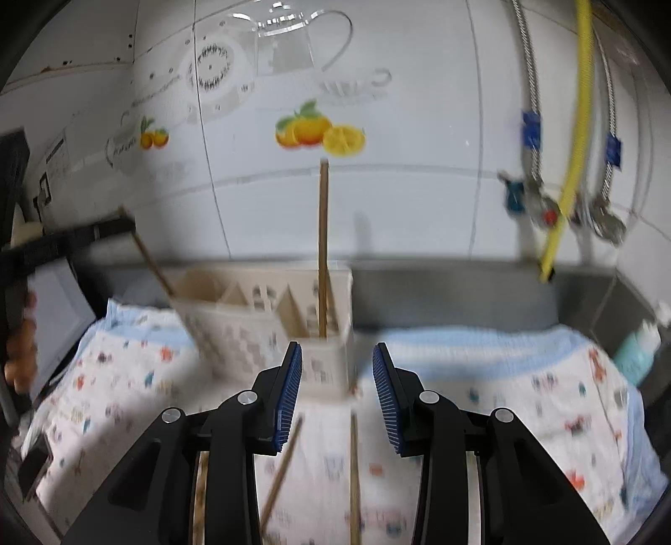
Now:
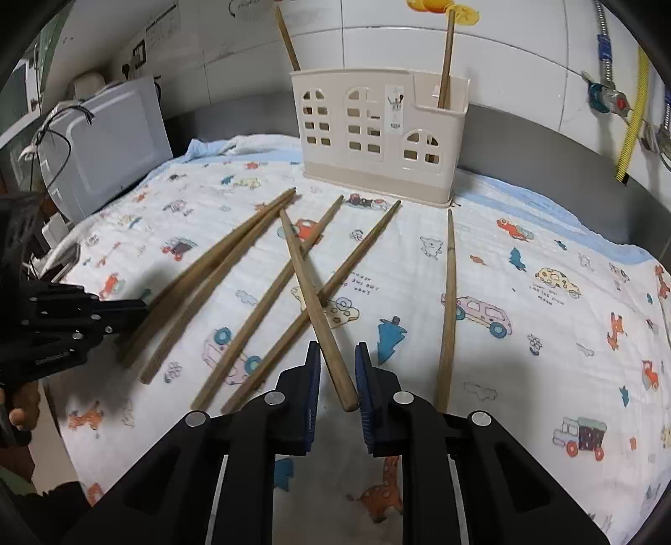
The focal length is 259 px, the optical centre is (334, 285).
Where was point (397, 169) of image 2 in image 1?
hidden
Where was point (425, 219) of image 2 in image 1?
[327, 428]
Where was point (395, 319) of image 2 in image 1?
[311, 540]
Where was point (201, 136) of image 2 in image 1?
[115, 295]
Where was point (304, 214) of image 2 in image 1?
hidden
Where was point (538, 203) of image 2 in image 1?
[451, 340]
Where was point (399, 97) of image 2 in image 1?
[272, 336]
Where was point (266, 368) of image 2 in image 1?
out of view
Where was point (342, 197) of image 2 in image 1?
hidden
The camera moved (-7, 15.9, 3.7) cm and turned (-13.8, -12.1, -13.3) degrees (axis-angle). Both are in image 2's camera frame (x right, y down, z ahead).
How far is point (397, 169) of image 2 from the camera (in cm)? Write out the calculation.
Match in image 1: hidden, so can't triangulate
Estimated depth ≈ 24.7 cm
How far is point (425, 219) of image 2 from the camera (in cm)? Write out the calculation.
Match in image 1: (327, 428)
Lens distortion: too large to triangulate
Estimated depth ≈ 23.8 cm
